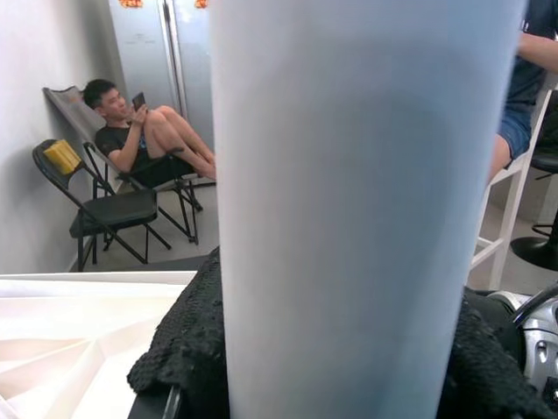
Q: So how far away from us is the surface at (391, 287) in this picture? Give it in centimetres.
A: 5.7 cm
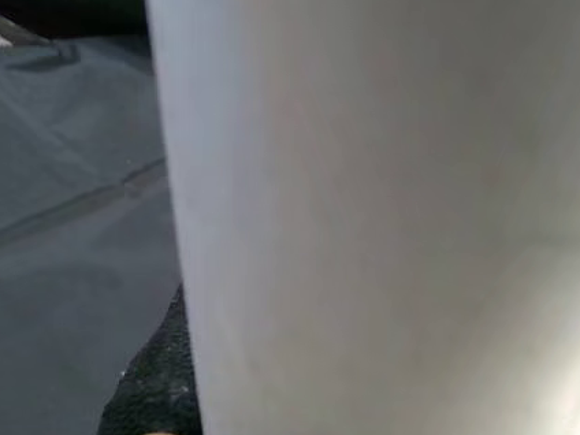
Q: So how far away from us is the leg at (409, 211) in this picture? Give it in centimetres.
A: 4.7 cm
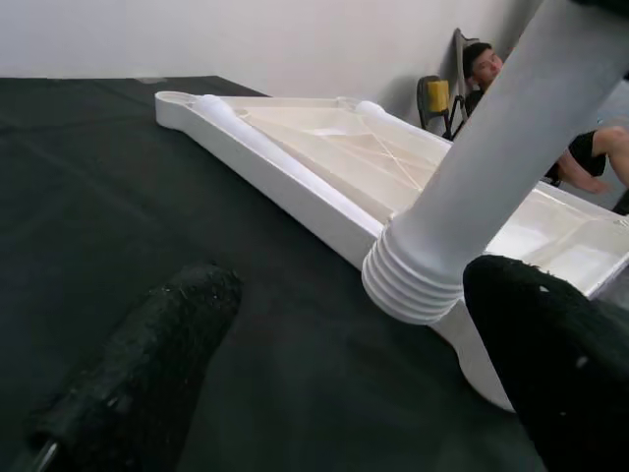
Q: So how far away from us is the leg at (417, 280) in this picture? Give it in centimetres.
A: 19.8 cm
